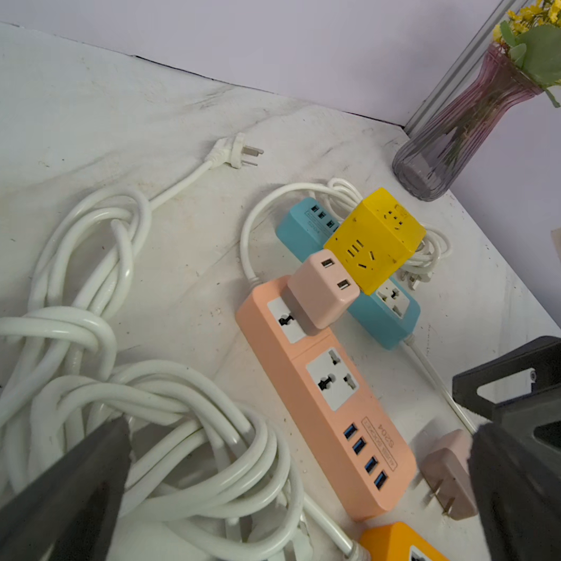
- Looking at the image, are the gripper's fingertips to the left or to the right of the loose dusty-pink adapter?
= left
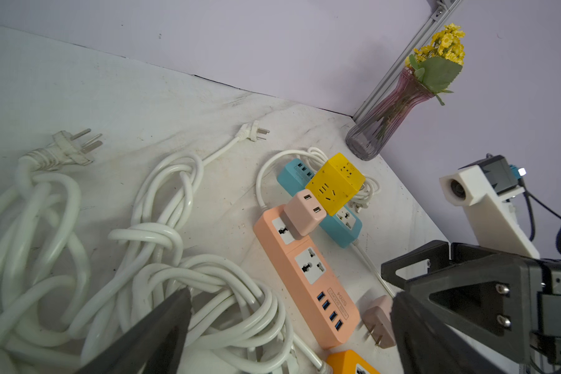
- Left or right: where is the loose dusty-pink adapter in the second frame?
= right
